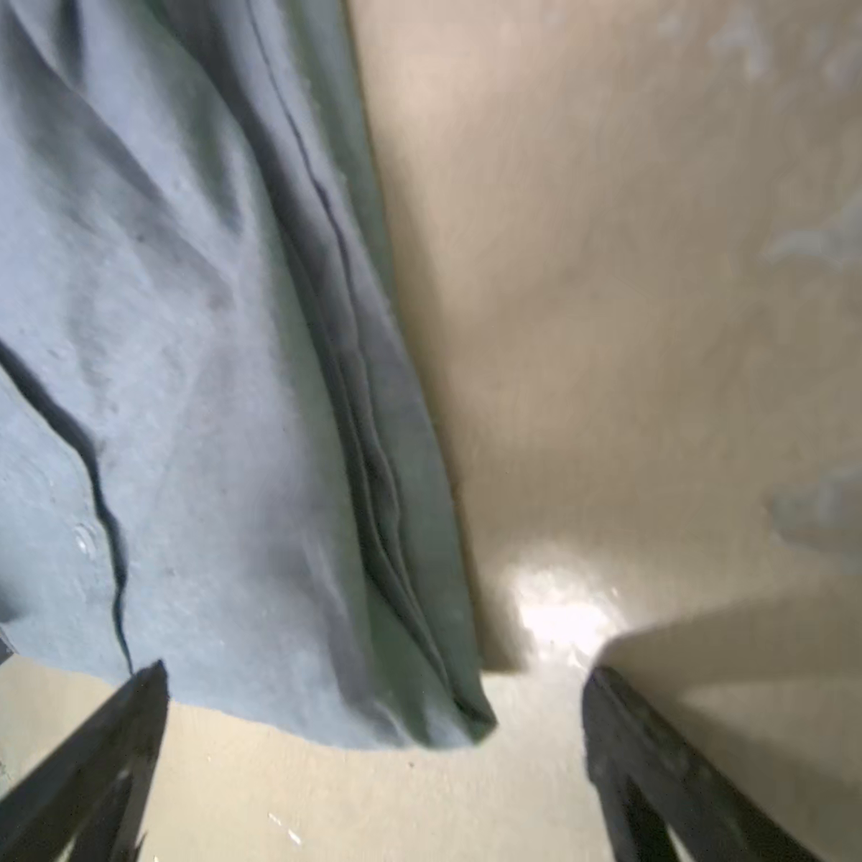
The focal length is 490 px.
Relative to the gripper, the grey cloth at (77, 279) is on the left.
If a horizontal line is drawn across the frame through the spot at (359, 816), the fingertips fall above it.
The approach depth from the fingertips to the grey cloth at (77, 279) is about 5.5 cm.
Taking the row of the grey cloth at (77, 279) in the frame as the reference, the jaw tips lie below it.
